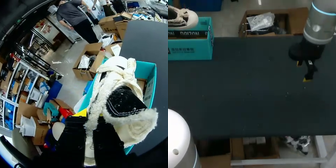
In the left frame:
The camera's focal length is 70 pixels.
the point at <59, 62> or the point at <92, 75> nearer camera: point at <92, 75>
camera range to the point at <95, 24> (m): 2.80
range to the point at <129, 28> (m): 0.46
the point at <54, 42> depth (m): 2.70
the point at <44, 38> observed depth (m): 2.19
